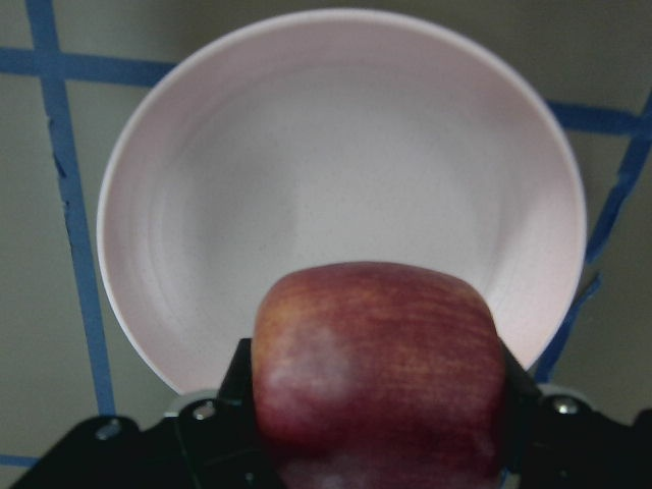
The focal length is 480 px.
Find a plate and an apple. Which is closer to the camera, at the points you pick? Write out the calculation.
Plate: pixel (340, 134), depth ≈ 19.1 cm
Apple: pixel (379, 364), depth ≈ 11.4 cm
Depths: 11.4 < 19.1
Closer: apple
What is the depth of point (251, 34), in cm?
15.3
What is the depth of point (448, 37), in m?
0.15
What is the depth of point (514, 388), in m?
0.12
